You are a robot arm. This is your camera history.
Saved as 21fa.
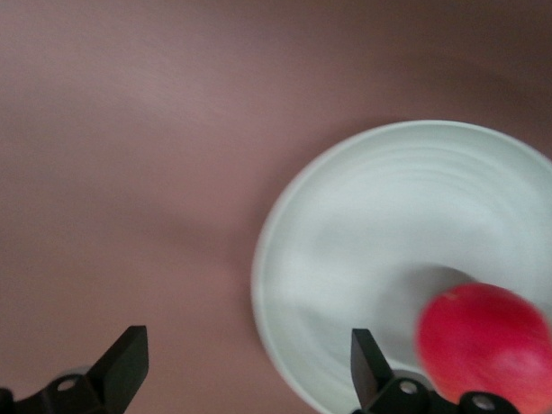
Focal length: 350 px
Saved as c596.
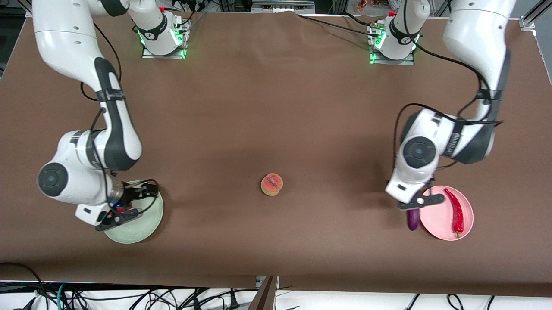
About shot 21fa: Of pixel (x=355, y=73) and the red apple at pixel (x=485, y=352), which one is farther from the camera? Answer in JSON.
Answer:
{"estimate": "pixel (x=355, y=73)"}
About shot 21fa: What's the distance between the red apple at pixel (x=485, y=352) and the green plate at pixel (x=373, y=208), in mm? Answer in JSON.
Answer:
{"estimate_mm": 111}
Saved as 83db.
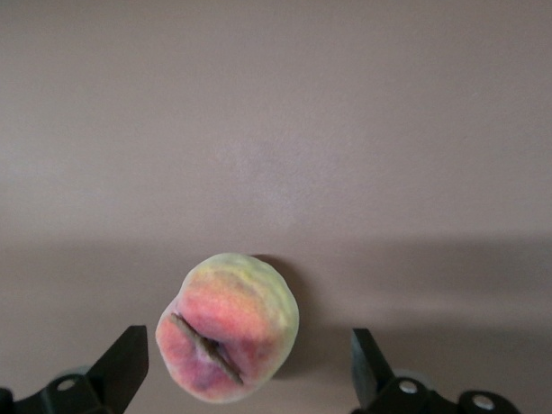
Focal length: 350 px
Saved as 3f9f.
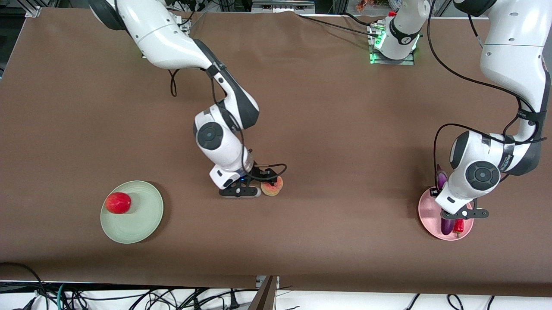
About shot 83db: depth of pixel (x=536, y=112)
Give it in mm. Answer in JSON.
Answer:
{"estimate_mm": 192}
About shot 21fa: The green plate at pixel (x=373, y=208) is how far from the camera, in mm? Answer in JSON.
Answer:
{"estimate_mm": 252}
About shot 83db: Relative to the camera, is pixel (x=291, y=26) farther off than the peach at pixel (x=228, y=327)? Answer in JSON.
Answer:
{"estimate": true}
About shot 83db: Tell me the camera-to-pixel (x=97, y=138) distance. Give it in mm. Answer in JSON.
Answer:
{"estimate_mm": 278}
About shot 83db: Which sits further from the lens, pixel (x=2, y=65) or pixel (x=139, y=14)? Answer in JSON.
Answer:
{"estimate": "pixel (x=2, y=65)"}
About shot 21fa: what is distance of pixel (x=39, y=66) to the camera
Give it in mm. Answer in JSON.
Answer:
{"estimate_mm": 266}
